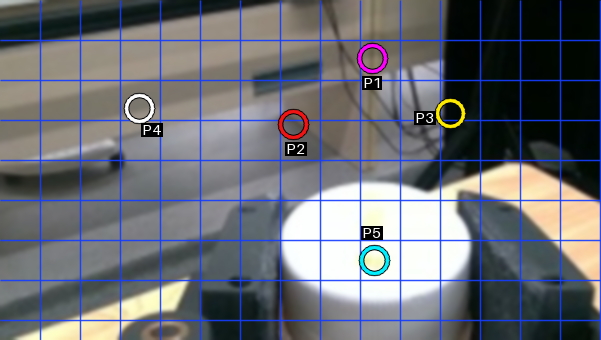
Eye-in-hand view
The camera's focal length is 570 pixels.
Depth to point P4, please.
I'd estimate 4.7 feet.

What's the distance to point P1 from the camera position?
5.6 feet, roughly.

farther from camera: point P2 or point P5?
I think point P2.

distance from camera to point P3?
That's 5.4 feet.

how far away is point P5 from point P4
The distance is about 4.6 feet.

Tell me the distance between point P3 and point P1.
Around 0.9 feet, point to point.

